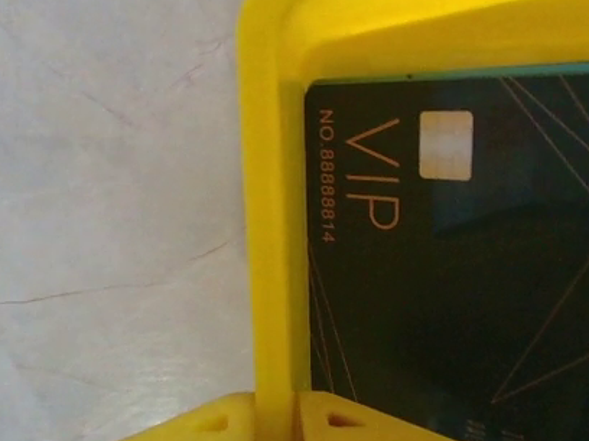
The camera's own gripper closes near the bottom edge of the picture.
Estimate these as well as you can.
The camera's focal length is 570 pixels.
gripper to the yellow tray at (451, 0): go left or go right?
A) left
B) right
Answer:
B)
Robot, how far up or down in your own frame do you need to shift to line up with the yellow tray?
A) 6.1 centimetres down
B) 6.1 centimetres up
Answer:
B)
